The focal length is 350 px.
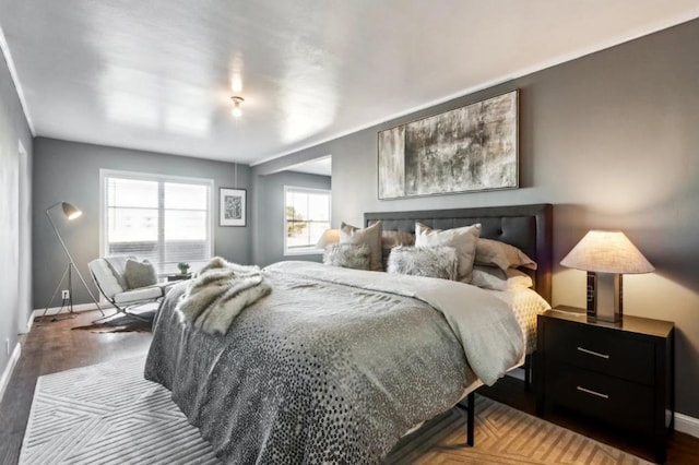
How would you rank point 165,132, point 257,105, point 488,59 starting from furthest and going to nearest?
point 165,132 > point 257,105 > point 488,59

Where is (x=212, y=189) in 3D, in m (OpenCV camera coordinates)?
(-2.55, -0.80, 6.47)

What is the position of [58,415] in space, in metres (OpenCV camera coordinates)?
(-1.90, 1.19, 2.27)

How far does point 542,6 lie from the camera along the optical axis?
2.03m

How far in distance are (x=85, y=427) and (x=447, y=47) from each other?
11.3 ft

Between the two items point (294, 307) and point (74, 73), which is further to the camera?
point (74, 73)

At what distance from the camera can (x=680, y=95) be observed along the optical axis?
2.15 metres

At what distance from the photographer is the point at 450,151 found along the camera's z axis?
132 inches

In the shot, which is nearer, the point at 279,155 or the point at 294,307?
the point at 294,307

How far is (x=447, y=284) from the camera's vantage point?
2113mm

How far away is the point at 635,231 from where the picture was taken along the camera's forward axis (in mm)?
2326

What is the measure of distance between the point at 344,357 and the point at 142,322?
4265 millimetres

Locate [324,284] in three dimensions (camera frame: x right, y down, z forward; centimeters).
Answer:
(-17, 37, 246)

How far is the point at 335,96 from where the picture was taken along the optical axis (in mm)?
3402

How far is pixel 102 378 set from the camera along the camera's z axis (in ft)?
9.32

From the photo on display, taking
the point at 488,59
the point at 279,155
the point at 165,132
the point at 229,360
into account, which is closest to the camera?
the point at 229,360

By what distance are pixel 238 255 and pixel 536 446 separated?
232 inches

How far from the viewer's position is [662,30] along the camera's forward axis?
2.21 meters

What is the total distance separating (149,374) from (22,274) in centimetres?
286

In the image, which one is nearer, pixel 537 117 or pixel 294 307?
pixel 294 307

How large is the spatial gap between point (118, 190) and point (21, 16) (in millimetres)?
3879

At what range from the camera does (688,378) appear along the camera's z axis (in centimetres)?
213

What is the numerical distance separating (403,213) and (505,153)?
119 cm
